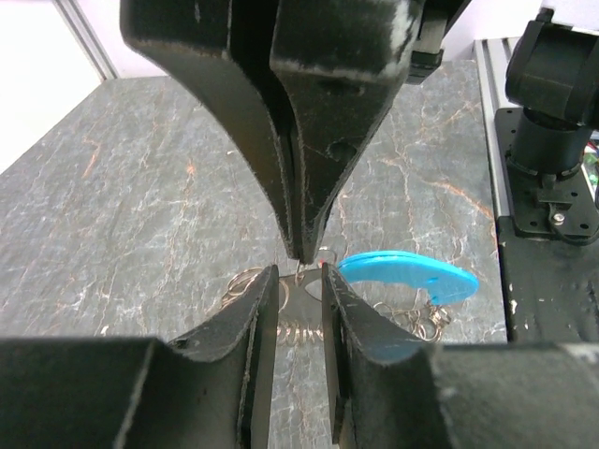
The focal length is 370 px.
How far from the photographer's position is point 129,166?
1.710 feet

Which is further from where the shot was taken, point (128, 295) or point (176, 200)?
point (176, 200)

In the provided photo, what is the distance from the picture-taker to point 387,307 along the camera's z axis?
313 mm

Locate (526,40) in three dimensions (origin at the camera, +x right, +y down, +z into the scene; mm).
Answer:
(178, -148, 291)

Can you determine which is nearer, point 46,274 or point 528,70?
point 528,70

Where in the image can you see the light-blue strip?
(408,276)

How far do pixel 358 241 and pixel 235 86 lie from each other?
300 mm

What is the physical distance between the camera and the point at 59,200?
495mm

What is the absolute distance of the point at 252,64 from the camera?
0.228ft

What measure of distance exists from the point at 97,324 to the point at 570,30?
472 millimetres

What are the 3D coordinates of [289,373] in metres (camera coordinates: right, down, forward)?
(-0.012, 0.117, 0.290)

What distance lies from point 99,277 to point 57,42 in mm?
551

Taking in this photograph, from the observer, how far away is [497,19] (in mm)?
565

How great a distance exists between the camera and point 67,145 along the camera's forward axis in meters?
0.591

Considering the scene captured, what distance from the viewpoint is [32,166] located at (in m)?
0.565

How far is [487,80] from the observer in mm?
511

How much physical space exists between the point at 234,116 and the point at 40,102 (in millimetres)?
754

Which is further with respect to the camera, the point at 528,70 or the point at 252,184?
the point at 252,184
